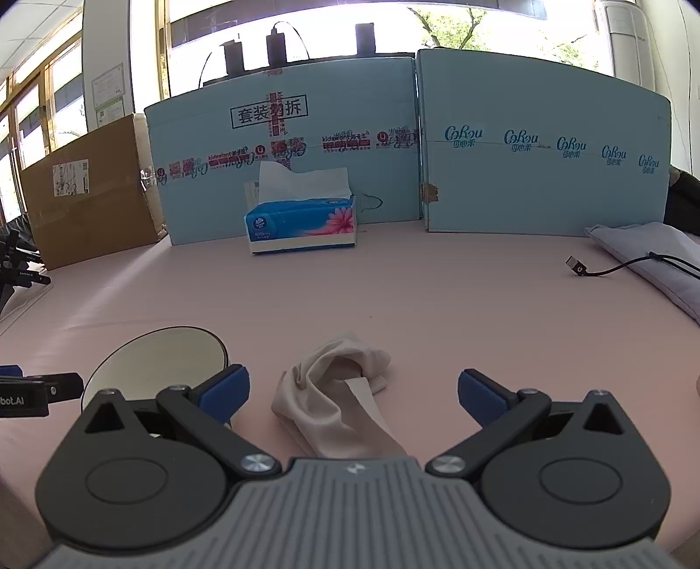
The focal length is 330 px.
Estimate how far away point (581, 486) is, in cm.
4.2
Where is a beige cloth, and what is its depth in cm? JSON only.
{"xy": [324, 404], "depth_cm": 18.0}
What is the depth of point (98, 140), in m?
0.464
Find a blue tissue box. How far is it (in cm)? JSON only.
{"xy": [305, 224], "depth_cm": 43.6}
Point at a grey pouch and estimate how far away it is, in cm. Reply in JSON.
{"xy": [630, 241], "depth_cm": 33.6}
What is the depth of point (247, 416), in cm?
21.0
